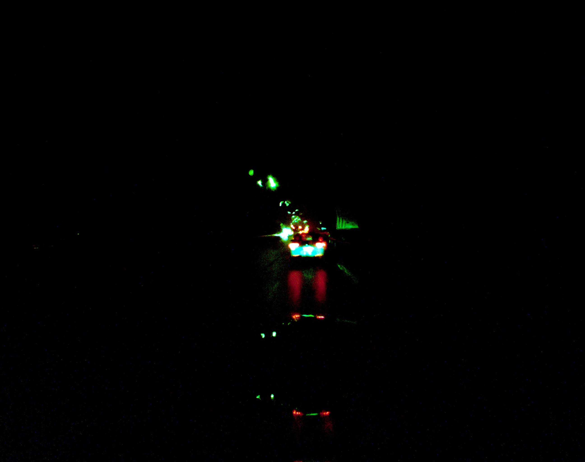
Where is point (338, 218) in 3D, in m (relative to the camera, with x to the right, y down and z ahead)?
(4.11, -1.06, 21.34)

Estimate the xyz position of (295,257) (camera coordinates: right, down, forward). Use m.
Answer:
(-0.02, 1.21, 9.87)

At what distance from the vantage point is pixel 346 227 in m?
21.3

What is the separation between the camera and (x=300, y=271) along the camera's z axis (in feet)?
32.2

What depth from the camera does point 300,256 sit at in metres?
9.81

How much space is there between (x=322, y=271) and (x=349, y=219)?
1392 cm

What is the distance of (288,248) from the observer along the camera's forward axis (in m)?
9.99

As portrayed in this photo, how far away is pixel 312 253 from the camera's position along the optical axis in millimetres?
9861

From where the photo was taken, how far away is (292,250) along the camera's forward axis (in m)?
9.96

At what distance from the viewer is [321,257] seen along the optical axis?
32.4 ft

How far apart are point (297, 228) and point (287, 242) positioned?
5186 centimetres

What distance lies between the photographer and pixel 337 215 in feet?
70.1

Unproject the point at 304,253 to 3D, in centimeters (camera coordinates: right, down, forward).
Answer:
(34, 105, 986)

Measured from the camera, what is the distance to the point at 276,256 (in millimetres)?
13635
